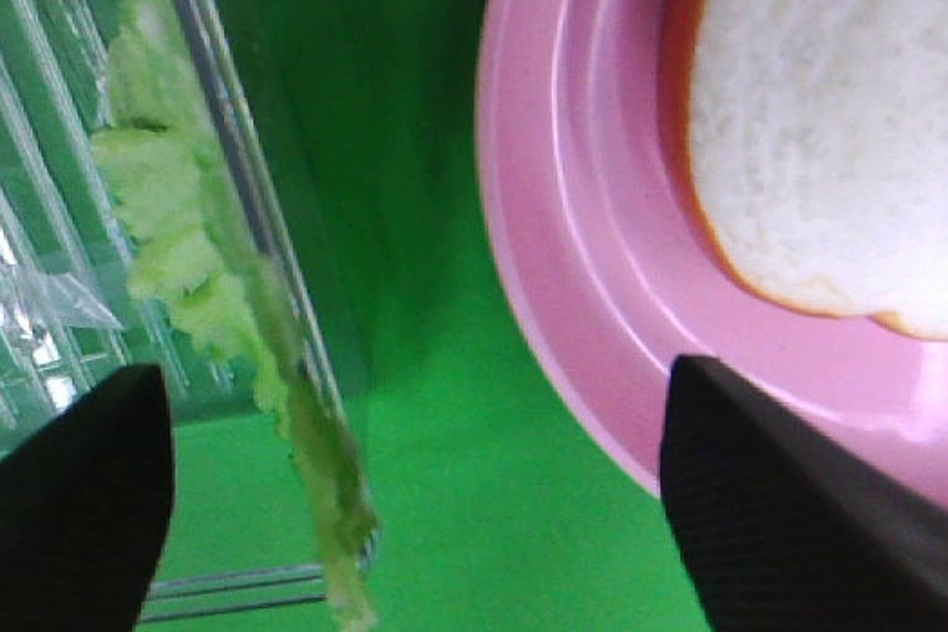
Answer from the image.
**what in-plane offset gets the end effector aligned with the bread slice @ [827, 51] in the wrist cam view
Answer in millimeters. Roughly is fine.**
68 millimetres to the right and 42 millimetres up

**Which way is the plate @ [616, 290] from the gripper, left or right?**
right

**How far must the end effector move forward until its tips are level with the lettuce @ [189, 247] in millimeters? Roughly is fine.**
69 millimetres

